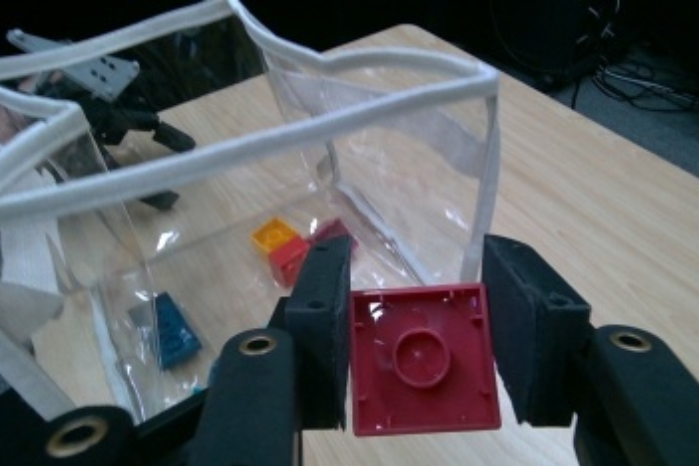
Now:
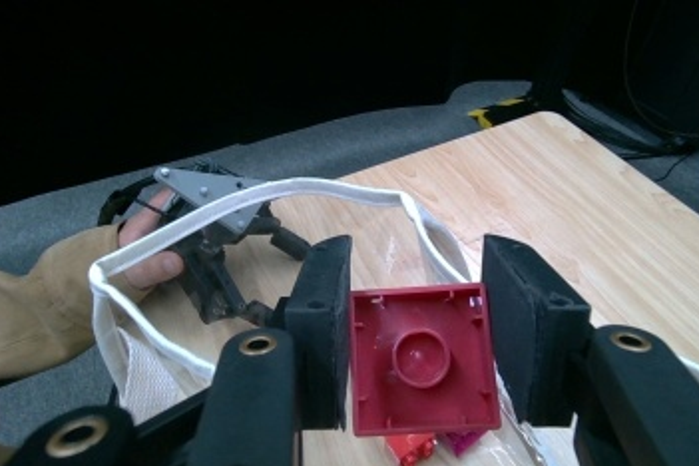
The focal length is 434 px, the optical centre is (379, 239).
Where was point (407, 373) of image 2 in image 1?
moved
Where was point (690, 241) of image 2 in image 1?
[522, 105]
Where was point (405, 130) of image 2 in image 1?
hidden
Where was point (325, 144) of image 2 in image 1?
hidden
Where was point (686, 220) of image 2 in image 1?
[519, 90]
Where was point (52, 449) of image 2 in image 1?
on the gripper
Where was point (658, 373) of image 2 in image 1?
on the gripper
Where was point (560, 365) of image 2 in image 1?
on the gripper
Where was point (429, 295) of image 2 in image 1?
on the gripper
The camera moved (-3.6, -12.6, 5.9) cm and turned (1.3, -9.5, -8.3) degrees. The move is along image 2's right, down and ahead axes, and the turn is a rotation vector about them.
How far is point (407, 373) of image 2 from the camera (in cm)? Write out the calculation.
In image 1: it moved, so can't triangulate
Depth by eye ≈ 8.9 cm
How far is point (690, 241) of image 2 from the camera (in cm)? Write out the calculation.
In image 1: (522, 105)
Lens distortion: small
Without the rotation = (522, 105) rotated by (-1.3, 9.5, 8.3) degrees = (625, 135)
Disparity in y = 135 - 241 = -106 px
Pixels from centre = 135 - 239 = -104 px
Depth = (focal length * move down - pixels from centre * move ahead) / disparity = (434 * (-12.6) - (-104) * 5.9) / (-106) = (-5468.4 - (-613.6)) / (-106) = -4854.8 / (-106) = 45.8 cm
